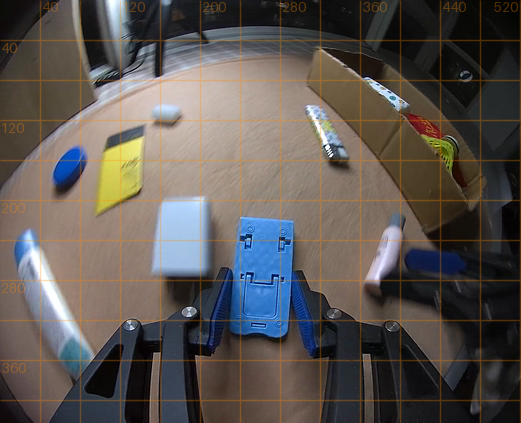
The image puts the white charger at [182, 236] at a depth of 0.115m.
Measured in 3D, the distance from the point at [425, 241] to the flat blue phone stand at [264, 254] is 0.183m.
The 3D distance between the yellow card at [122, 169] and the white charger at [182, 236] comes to 0.115m.
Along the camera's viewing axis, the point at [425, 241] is 0.164m out.
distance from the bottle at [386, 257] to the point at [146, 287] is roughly 0.180m
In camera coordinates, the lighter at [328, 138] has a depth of 0.191m.
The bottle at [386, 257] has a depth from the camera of 0.130m.
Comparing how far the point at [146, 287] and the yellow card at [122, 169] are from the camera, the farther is the yellow card at [122, 169].
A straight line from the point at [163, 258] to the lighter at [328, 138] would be 0.184m long.
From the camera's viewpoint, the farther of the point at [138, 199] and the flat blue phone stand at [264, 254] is the point at [138, 199].
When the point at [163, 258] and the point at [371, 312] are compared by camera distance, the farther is the point at [371, 312].
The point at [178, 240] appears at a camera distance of 0.114m.
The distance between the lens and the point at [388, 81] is 0.261m.
